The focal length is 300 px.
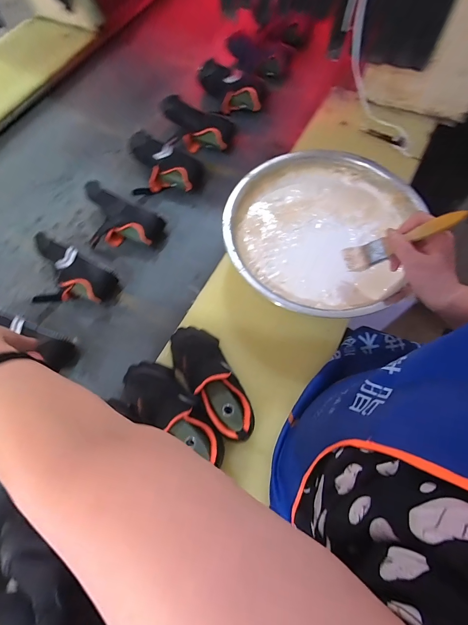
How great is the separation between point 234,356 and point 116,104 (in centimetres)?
98.9

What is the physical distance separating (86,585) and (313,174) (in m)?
0.64

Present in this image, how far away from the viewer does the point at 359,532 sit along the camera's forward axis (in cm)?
18.9

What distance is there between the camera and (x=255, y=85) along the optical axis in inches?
32.71

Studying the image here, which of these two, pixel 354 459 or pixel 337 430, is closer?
pixel 354 459

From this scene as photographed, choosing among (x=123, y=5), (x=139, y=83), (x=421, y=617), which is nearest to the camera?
(x=421, y=617)

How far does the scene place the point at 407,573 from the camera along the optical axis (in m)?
0.14

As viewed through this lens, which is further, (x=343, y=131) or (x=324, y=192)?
(x=343, y=131)

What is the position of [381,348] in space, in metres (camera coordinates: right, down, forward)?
(0.259, 0.063, 0.531)

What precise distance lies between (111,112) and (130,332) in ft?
2.80

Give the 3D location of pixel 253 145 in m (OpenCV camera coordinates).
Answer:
(0.051, -0.433, 0.788)

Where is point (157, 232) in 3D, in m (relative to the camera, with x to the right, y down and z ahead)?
(-0.166, -0.174, 0.659)

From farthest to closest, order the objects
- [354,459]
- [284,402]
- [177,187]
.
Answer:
[177,187] > [284,402] > [354,459]

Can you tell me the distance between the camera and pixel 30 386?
25.5 cm

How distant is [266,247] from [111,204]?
0.37 metres

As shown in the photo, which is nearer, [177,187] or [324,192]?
[324,192]

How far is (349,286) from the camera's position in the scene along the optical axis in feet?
1.64

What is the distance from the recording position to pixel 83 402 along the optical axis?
0.861 ft

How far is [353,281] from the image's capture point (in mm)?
501

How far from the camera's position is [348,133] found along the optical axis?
744mm

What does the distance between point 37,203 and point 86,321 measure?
0.35 m

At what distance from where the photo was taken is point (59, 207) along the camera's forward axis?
758mm

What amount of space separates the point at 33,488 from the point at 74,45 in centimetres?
131.6
